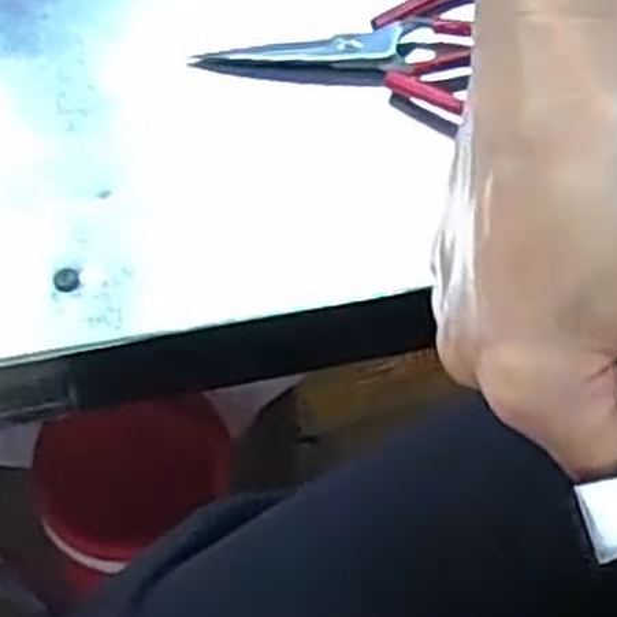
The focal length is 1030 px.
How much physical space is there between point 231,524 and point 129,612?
0.048 meters

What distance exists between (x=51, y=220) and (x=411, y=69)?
0.191m

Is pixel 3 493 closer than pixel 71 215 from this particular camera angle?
No

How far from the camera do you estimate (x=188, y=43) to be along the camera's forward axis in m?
0.532

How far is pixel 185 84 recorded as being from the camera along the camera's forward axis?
0.521m

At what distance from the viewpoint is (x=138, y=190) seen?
49.1 centimetres

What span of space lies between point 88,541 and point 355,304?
0.402 meters

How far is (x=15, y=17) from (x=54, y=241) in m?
0.148

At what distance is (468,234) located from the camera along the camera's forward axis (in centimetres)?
23.7

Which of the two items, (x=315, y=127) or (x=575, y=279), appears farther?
(x=315, y=127)

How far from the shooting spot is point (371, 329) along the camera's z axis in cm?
46.7

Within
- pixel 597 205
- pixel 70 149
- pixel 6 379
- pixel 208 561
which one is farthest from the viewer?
pixel 70 149

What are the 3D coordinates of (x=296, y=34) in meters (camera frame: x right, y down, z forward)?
(-0.007, -0.143, 0.528)

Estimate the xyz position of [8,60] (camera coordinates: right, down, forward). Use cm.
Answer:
(-15.6, -12.9, 53.7)

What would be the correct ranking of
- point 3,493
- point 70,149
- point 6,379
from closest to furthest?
1. point 6,379
2. point 70,149
3. point 3,493

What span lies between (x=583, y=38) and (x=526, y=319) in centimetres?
6.1

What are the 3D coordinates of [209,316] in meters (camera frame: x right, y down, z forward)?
(-0.043, 0.003, 0.456)

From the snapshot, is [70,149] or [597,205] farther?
[70,149]

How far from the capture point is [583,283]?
210 millimetres

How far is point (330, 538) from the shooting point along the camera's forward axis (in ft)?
1.316

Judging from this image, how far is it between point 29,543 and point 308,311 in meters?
0.419

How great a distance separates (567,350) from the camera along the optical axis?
21.9 cm

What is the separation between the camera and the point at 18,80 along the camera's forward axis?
53.1 cm
